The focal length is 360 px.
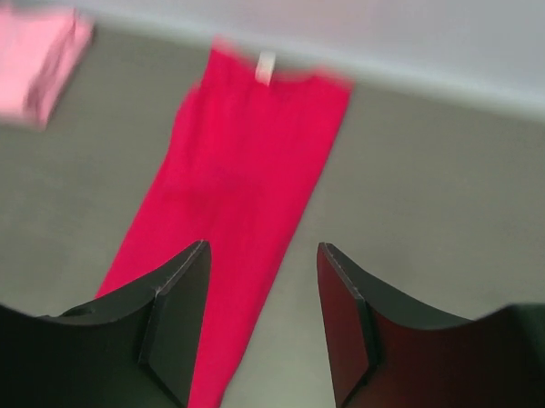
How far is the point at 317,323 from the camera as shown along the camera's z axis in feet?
1.401

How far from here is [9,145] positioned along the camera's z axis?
22.17 inches

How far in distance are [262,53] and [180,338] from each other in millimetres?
534

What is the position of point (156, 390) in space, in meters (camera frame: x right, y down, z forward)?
(-0.026, 0.042, 0.078)

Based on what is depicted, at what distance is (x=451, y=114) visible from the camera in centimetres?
50.0

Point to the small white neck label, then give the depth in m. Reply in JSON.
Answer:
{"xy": [265, 65], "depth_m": 0.557}

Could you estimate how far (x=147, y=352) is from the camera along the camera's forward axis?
0.073m

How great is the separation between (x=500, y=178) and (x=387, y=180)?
0.144 m

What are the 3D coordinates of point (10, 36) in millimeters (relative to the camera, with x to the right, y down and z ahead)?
(-459, -294, 615)

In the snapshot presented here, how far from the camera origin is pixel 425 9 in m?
0.400

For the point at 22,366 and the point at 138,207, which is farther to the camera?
the point at 138,207

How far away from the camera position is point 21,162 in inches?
21.66

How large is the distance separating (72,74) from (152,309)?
65.5 centimetres

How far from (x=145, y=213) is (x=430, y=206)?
0.383 m

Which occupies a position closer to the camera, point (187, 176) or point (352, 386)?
point (352, 386)

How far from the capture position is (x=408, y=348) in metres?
0.053

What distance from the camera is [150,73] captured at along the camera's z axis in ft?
1.906

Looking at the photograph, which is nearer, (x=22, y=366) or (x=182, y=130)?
(x=22, y=366)
